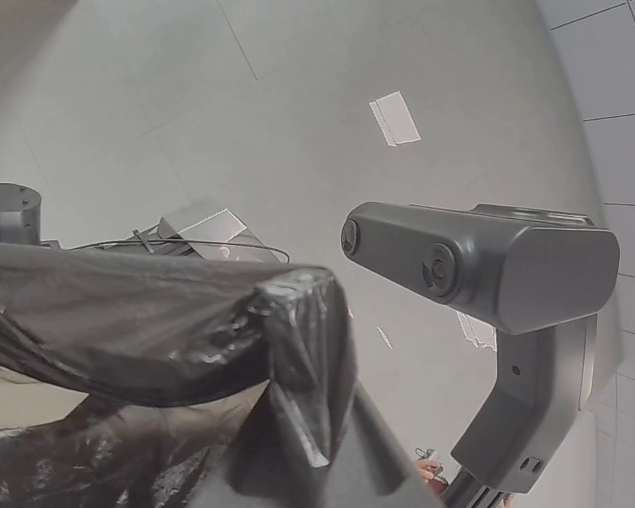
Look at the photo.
Judging by eye, the spot at pixel (348, 153) is 1.30 metres from the camera.
In this image, the depth of the spot at pixel (176, 1) is roughly 0.96 metres.
The spot at pixel (275, 128) is at a depth of 1.18 metres.
